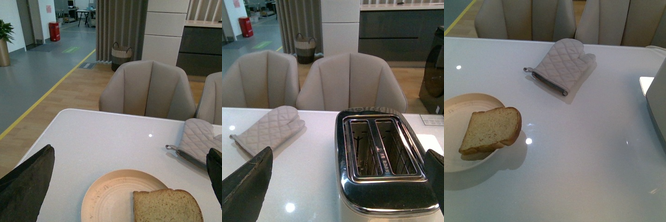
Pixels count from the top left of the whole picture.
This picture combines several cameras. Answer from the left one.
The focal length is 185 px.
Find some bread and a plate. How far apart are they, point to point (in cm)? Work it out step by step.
Bread: at (168, 205), depth ≈ 39.9 cm
Plate: at (104, 194), depth ≈ 45.5 cm
Offset across the image ≈ 14.2 cm
Depth offset = 45.5 - 39.9 = 5.6 cm
Total distance = √(offset across the image² + depth offset²) = √(14.2² + 5.6²) = 15.3 cm
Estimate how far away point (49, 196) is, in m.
0.46
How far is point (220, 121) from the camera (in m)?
0.83
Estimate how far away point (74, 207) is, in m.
0.44
